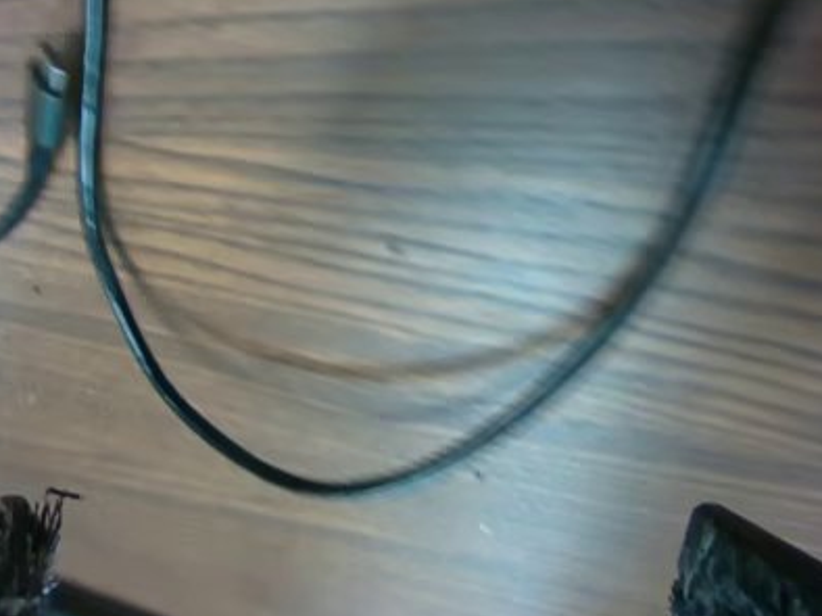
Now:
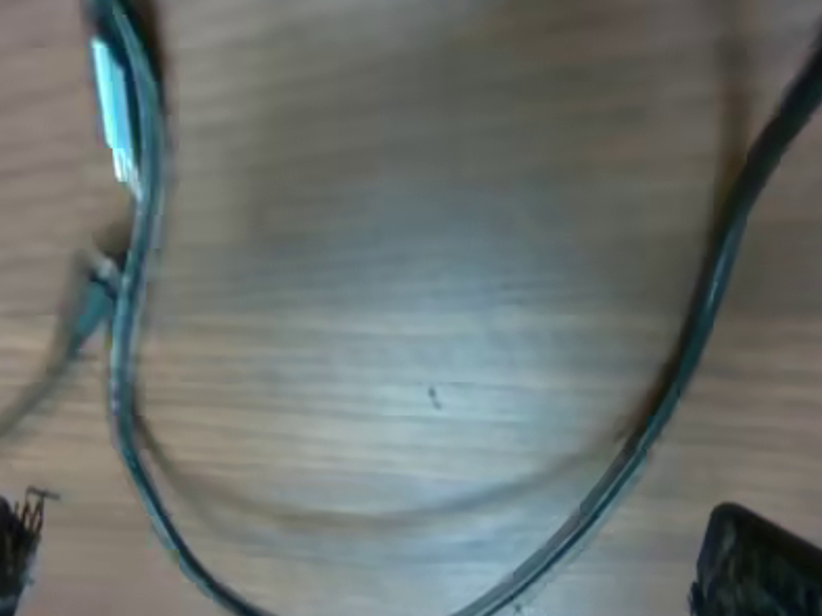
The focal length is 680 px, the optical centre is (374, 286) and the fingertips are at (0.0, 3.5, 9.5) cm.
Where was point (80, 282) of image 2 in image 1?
[34, 92]
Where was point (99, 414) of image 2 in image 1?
[80, 231]
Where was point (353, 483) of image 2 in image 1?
[320, 330]
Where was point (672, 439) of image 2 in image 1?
[644, 332]
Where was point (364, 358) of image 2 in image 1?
[330, 204]
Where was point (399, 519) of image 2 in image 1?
[365, 373]
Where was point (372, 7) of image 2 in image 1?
out of view
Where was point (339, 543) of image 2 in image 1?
[309, 387]
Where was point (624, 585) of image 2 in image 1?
[584, 472]
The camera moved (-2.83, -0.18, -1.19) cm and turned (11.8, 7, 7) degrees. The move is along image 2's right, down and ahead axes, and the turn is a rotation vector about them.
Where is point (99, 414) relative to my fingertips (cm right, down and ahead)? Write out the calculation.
Match in image 1: (80, 231)
Lens distortion: small
Corrected for the turn = (80, 231) rotated by (-11.8, -7, -7) degrees = (-25, 417)
Parallax in x = -25 - 99 = -124 px
Pixels from centre = -25 - 374 = -399 px
Depth = (focal length * move right - pixels from centre * move ahead) / parallax = (680 * (-2.83) - (-399) * (-1.19)) / (-124) = (-1924.4 - 474.81) / (-124) = -2399.21 / (-124) = 19.3 cm
Right of the camera = (x - centre x) * depth / focal length = (99 - 374) * 19.3 / 680 = -7.8 cm
Down from the camera = (y - centre y) * depth / focal length = (414 - 286) * 19.3 / 680 = 3.6 cm
From the fingertips = (right, down, depth) - fingertips = (-7.8, 3.6, 19.3) - (0.0, 3.5, 9.5) = (-7.8, 0.1, 9.8) cm
Between the fingers? no
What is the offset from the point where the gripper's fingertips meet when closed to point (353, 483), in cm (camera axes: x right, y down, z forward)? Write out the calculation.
Match in image 1: (320, 330)
Lens distortion: small
Corrected for the turn = (320, 330) rotated by (-11.8, -7, -7) degrees = (246, 488)
Parallax in x = 246 - 353 = -107 px
Pixels from centre = 246 - 374 = -128 px
Depth = (focal length * move right - pixels from centre * move ahead) / parallax = (680 * (-2.83) - (-128) * (-1.19)) / (-107) = (-1924.4 - 152.32) / (-107) = -2076.72 / (-107) = 19.4 cm
Right of the camera = (x - centre x) * depth / focal length = (353 - 374) * 19.4 / 680 = -0.6 cm
Down from the camera = (y - centre y) * depth / focal length = (483 - 286) * 19.4 / 680 = 5.6 cm
From the fingertips = (right, down, depth) - fingertips = (-0.6, 5.6, 19.4) - (0.0, 3.5, 9.5) = (-0.6, 2.1, 9.9) cm
Between the fingers? no
